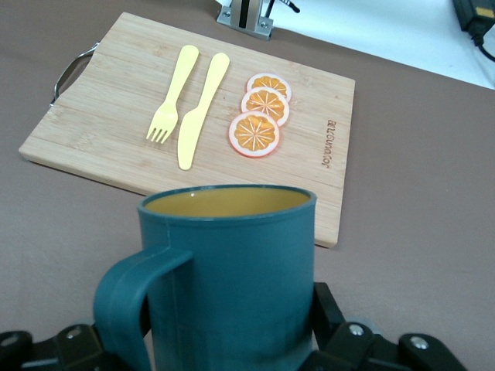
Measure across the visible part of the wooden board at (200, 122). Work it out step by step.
True span ≈ 32.1 cm
Edge pixels: (72, 85), (345, 165)
Span in pixels = √((345 - 72)² + (165 - 85)²) = 284 px
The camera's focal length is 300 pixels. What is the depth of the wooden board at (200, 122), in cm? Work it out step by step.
Depth = focal length × true span / span in pixels = 300 × 32.1 / 284 = 33.9 cm
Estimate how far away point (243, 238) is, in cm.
10.1
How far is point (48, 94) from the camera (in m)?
0.343
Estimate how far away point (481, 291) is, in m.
0.310
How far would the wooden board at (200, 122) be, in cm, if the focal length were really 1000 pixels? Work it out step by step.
Depth = focal length × true span / span in pixels = 1000 × 32.1 / 284 = 113.0 cm
